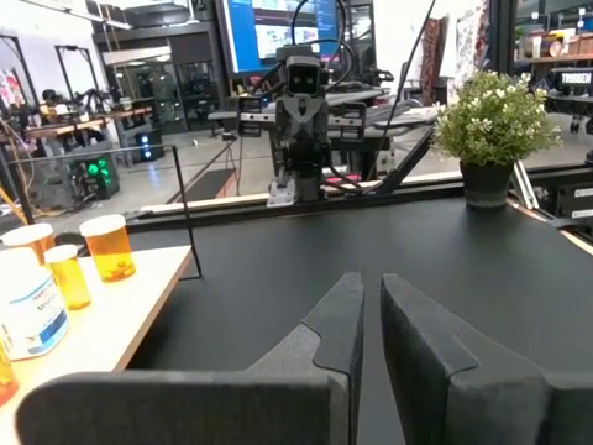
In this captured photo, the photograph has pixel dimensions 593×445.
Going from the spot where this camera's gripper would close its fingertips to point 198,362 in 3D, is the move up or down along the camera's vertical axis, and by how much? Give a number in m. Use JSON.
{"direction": "down", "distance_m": 0.113}

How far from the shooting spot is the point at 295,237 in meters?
0.652

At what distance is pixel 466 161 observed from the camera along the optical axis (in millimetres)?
628

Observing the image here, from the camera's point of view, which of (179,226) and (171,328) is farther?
(179,226)

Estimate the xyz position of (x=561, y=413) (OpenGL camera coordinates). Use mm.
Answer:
(23, -17, -33)

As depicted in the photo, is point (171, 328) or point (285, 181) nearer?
point (171, 328)

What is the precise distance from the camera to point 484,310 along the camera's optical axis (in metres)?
0.394

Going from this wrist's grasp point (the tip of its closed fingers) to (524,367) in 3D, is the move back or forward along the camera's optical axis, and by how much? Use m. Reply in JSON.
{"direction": "back", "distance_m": 0.051}

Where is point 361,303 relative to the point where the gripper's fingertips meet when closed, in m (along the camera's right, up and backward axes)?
(-0.005, 0.002, 0.020)

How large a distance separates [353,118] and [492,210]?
283 millimetres

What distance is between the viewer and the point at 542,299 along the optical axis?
1.293 feet

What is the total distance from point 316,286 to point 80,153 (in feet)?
14.924

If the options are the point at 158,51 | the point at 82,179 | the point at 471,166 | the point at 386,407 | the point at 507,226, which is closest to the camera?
the point at 386,407

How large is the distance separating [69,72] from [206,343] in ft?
17.690

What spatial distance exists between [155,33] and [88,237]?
5031 mm

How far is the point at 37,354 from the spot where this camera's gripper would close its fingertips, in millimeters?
347

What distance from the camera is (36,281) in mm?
349

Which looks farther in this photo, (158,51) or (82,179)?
(158,51)

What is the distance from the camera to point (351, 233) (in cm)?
63.6

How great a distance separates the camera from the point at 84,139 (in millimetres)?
4821

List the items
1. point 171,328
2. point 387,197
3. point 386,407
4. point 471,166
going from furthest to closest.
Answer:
point 387,197
point 471,166
point 171,328
point 386,407

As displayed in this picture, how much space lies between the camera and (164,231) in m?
0.754

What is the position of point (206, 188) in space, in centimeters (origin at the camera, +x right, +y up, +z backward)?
(-88.1, 33.8, -408.2)

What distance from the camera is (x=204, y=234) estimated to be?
0.721 metres

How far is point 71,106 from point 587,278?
17.390ft

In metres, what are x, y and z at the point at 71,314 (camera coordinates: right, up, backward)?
(-0.223, -0.091, -0.414)

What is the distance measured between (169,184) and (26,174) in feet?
4.377
